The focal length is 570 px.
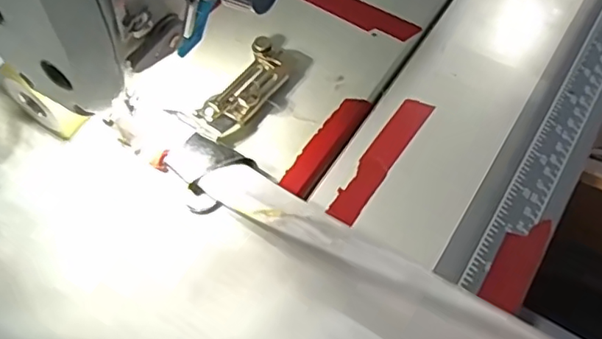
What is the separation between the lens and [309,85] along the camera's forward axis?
346 millimetres

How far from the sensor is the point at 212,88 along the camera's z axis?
350 mm

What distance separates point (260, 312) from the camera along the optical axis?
26.4cm

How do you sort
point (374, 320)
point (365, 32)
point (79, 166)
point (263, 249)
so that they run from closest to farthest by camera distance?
point (374, 320)
point (263, 249)
point (79, 166)
point (365, 32)

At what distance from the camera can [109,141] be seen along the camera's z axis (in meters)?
0.325

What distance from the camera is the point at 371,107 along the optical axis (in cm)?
33.9

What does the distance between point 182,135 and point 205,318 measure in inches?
4.17

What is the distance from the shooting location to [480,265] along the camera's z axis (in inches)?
11.23

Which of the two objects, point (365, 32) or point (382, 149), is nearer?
point (382, 149)

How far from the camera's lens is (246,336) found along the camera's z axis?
255 mm

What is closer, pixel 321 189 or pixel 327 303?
pixel 327 303

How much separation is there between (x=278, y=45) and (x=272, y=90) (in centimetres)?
4.6

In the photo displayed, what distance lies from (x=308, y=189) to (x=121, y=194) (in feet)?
0.335

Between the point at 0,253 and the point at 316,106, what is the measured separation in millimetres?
188

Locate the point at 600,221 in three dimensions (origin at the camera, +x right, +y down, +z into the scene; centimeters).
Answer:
(31.7, 5.5, 59.9)

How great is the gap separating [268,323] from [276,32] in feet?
0.641

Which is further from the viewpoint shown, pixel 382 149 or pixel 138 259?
pixel 382 149

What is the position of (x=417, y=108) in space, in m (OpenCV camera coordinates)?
(0.069, -0.036, 0.338)

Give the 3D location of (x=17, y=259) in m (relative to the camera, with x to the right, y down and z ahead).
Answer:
(-0.143, 0.045, 0.287)

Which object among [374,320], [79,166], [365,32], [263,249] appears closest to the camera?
[374,320]

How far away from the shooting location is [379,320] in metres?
0.259

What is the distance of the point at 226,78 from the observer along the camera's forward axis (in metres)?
0.353

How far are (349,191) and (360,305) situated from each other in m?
0.068
